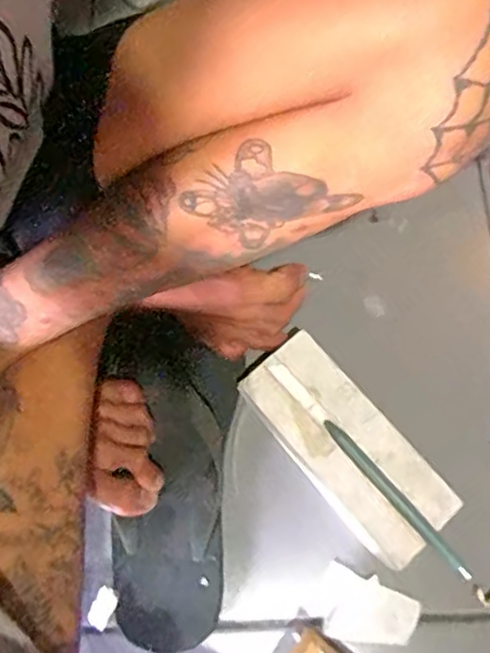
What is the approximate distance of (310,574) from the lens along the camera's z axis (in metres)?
0.52

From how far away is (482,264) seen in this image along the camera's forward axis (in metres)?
0.57

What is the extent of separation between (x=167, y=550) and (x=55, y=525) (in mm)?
132

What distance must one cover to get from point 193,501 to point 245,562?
6.1cm

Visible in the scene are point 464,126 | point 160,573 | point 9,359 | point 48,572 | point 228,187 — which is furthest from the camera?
point 160,573

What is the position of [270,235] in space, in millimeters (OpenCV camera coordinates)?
(15, -53, 357)

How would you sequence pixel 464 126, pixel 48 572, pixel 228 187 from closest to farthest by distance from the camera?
pixel 464 126
pixel 228 187
pixel 48 572

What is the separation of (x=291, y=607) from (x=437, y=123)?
1.266 feet

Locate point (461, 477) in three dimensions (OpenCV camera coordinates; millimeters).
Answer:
(181, 124, 543)

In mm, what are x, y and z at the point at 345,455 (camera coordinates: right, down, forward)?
(78, 97, 500)

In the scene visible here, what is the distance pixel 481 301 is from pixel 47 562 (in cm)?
40.9

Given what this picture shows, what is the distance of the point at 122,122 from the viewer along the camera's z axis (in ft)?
1.20

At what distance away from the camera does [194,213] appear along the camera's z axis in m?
0.34

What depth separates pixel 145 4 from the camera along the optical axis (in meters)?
0.40

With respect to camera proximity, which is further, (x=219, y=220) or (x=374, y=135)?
(x=219, y=220)

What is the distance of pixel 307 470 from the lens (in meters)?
0.52

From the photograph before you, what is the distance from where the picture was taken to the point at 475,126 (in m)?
0.28

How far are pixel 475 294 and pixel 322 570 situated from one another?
0.884ft

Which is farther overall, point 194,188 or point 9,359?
point 9,359

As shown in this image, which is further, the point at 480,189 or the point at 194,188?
the point at 480,189

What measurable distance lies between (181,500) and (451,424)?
0.24 metres

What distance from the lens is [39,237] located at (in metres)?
0.40

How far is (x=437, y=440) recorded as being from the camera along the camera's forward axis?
550mm
